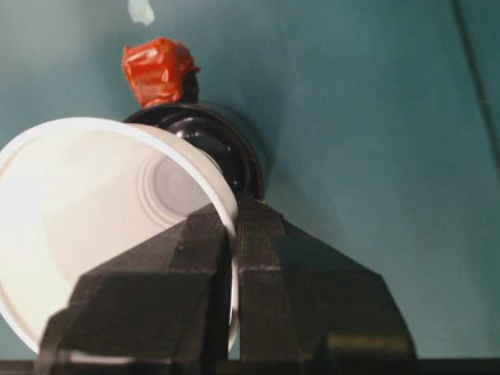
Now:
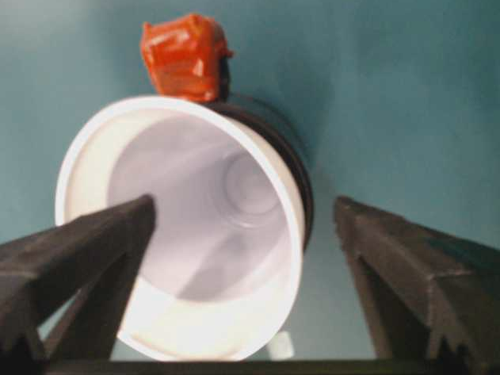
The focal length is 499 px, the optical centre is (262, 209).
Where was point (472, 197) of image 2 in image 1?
[407, 185]
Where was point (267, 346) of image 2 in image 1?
hidden
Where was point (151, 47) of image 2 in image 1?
[129, 62]
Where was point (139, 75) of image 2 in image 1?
[128, 88]
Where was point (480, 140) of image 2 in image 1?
[410, 136]
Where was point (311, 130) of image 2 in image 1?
[269, 130]
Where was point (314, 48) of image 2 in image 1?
[269, 63]
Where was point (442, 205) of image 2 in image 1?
[382, 192]
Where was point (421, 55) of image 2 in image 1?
[357, 67]
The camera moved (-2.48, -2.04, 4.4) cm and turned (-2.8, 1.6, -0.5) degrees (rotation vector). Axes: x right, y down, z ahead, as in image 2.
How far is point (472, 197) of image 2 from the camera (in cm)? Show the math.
Same point in image 1: (407, 185)
Lens distortion: small
Without the rotation = (407, 185) rotated by (2.8, -1.6, 0.5) degrees = (393, 162)
Parallax in x = 393 - 472 = -79 px
Pixels from centre = 393 - 262 = 131 px
Depth = (focal length × move right - pixels from centre × move ahead) / parallax = (499 × (-2.48) - 131 × 4.4) / (-79) = (-1237.52 - 576.4) / (-79) = -1813.92 / (-79) = 23.0 cm
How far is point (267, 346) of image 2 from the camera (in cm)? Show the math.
Same point in image 1: hidden, so can't triangulate
Depth ≈ 25.5 cm
